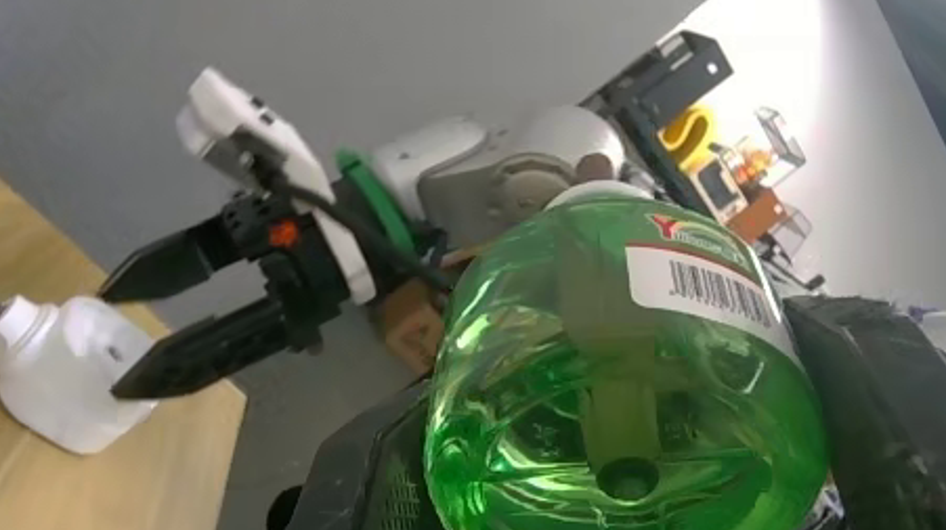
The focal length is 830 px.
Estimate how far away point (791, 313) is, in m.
0.098
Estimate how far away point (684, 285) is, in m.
0.088
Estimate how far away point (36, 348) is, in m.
0.348
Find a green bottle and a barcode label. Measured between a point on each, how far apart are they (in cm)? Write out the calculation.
Green bottle: pixel (626, 449), depth ≈ 9.0 cm
Barcode label: pixel (668, 279), depth ≈ 8.8 cm
Gap across the image ≈ 1.9 cm
Depth gap = 9.0 - 8.8 = 0.2 cm
Distance = √(gap across the image² + depth gap²) = √(1.9² + 0.2²) = 1.9 cm
